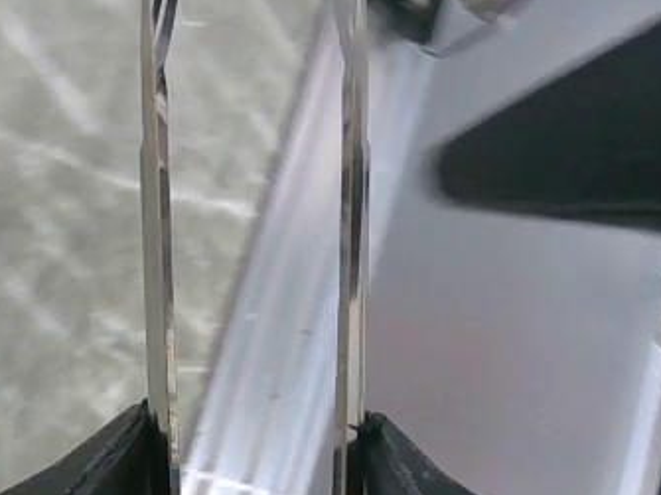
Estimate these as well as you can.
Question: Going by depth from the camera, is the spot at (x=630, y=186) the nearer one relative to the spot at (x=30, y=434)?
Answer: yes

Question: What's the distance between the spot at (x=630, y=186) and the spot at (x=243, y=215) (millimetres)? A rough figure will do.
Answer: 302 mm

Question: What depth would a depth sensor at the camera report for the spot at (x=478, y=452) (millimetres)? A rough figure will do.
Answer: 585 mm

Question: camera to the spot at (x=346, y=12) distance pls
(in millimetres) A rough figure will do.
Answer: 488 mm

Question: What distance separates the spot at (x=214, y=133) from the camera (millimetres)? A rough figure will do.
Answer: 418 mm

Question: From this vantage point, how far off is the spot at (x=223, y=62) (millimetres)? A rough figure will do.
Answer: 424 mm

Question: Not the pixel distance, the real one: how far is the spot at (x=223, y=62) from the spot at (x=30, y=434) (millimetres)? A rough figure will do.
Answer: 217 mm

Question: Estimate, in the real 3D scene, the distance from the spot at (x=346, y=12) to the spot at (x=478, y=452). (in millimetres) A rough figure will do.
Answer: 331 mm

